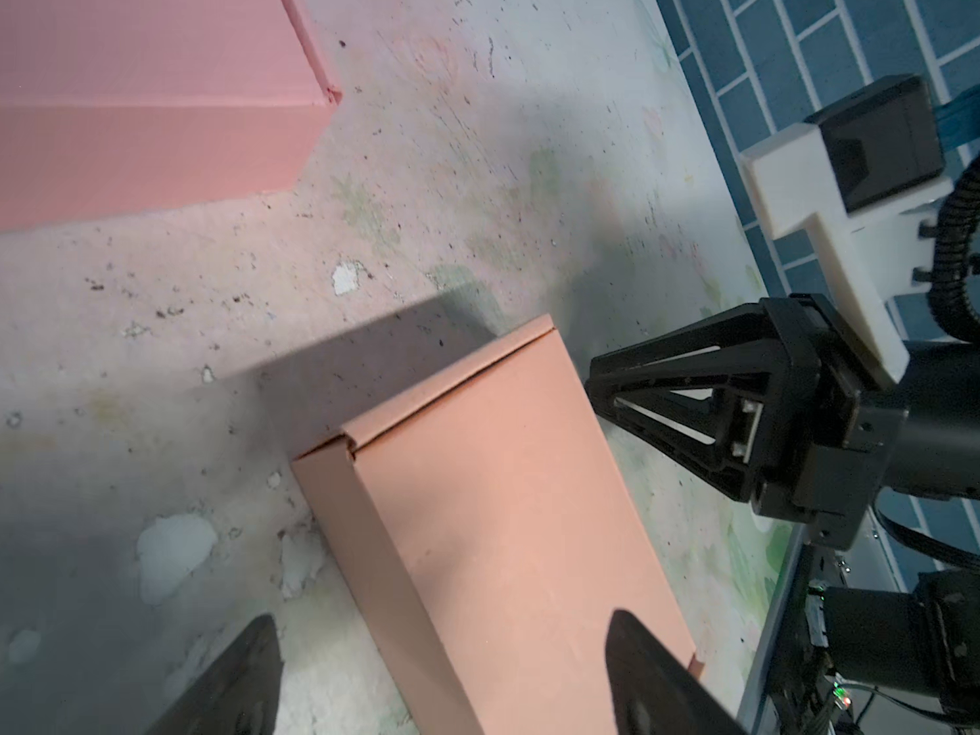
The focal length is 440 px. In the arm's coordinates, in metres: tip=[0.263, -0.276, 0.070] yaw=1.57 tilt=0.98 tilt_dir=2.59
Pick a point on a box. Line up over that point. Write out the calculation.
Box: pixel (466, 492)
Going straight down, the gripper lands at: (316, 603)
Offset right in the picture ≈ 0.025 m
Offset up in the picture ≈ 0.030 m
Picture right, in the arm's axes = (cos(yaw), sin(yaw)) = (cos(1.57), sin(1.57)) = (0.001, 1.000)
Picture up, in the arm's axes = (-sin(yaw), cos(yaw)) = (-1.000, 0.001)
Move = offset right × picture right + offset up × picture up = 0.025 × (0.001, 1.000) + 0.030 × (-1.000, 0.001) = (-0.030, 0.025) m
Goal = tip + move = (0.263, -0.276) + (-0.030, 0.025) = (0.233, -0.251) m
Distance to move = √((-0.030)² + 0.025²) = 0.039 m
Already lined up (within 0.02 m)? 0.039 ≥ 0.02, so no
